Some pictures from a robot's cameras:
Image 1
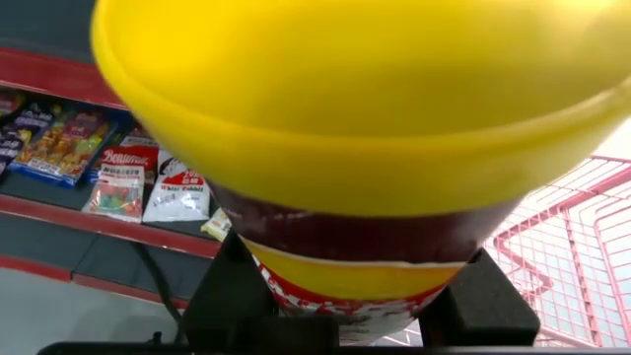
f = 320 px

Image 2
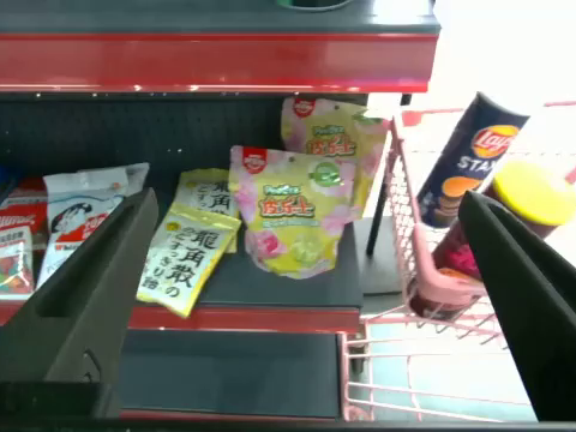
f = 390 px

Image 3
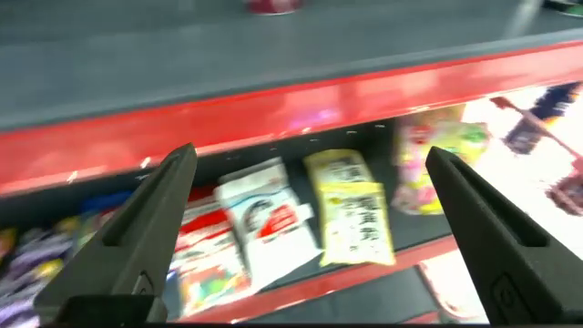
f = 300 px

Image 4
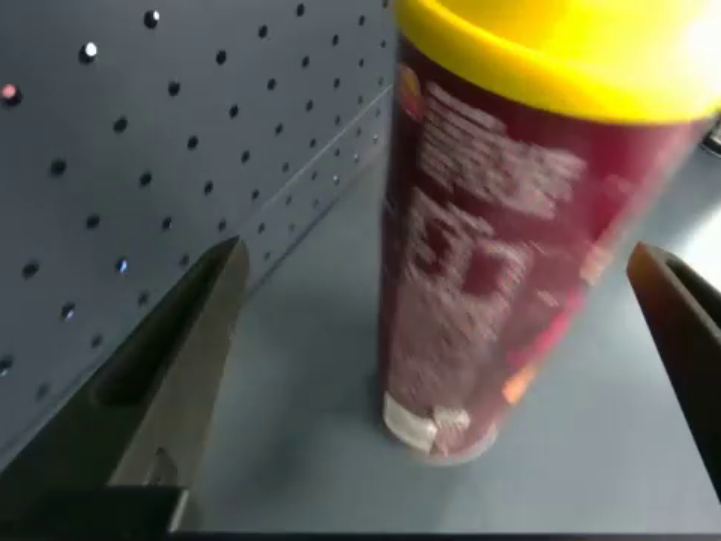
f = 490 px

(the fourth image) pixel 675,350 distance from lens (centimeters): 10
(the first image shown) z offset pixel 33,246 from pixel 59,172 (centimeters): 33
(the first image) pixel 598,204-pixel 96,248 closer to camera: pixel 598,204
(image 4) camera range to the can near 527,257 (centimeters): 11
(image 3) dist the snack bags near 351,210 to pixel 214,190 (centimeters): 30
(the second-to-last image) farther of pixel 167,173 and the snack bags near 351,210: snack bags near 351,210
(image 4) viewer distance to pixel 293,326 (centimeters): 28
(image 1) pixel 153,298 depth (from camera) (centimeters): 98
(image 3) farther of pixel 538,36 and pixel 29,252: pixel 29,252
